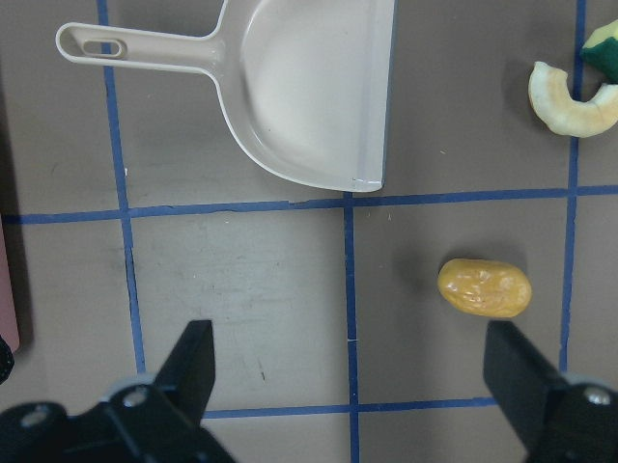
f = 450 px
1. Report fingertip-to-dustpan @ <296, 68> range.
around 35.6 centimetres
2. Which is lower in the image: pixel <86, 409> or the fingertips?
pixel <86, 409>
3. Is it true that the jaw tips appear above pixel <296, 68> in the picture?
no
